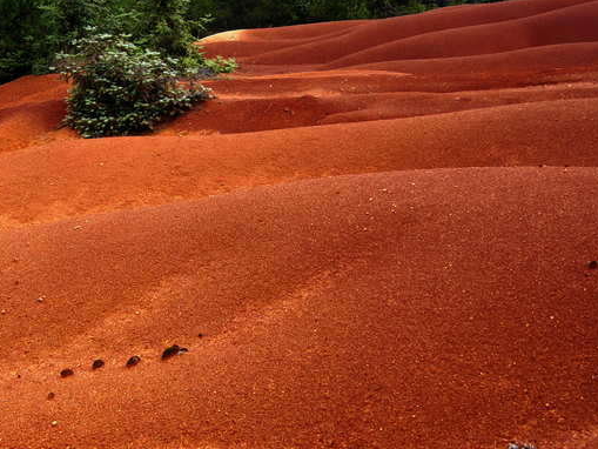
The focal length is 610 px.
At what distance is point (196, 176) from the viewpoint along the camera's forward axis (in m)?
8.16

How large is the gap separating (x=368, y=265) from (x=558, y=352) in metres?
1.40

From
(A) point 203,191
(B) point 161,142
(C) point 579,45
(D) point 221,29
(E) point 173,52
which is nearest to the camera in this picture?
(A) point 203,191

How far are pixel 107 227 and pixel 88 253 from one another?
49cm

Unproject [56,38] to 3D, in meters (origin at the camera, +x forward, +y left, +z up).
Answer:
(15.73, 6.63, 5.12)

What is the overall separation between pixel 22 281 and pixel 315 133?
17.4ft

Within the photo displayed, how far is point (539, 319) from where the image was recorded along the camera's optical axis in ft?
12.5

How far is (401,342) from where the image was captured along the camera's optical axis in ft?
12.4

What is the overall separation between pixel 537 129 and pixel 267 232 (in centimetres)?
448

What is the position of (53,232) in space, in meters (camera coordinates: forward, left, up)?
(5.72, 2.42, -0.08)

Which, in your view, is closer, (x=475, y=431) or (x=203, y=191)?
(x=475, y=431)

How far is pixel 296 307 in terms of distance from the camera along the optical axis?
4257mm

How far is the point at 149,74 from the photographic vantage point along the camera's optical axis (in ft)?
37.3

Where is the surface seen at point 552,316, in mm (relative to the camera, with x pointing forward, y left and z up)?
(3810, -1468, -535)

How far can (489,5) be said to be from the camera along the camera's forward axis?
25982 millimetres

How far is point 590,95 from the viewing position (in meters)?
10.4

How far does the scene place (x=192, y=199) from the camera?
695cm

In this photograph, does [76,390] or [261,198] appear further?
[261,198]

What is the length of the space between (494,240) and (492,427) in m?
1.65

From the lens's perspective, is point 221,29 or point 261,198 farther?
point 221,29

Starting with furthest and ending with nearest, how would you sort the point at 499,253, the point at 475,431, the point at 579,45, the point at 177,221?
1. the point at 579,45
2. the point at 177,221
3. the point at 499,253
4. the point at 475,431

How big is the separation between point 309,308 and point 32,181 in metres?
5.31

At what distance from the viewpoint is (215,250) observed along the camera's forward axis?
5.04 metres
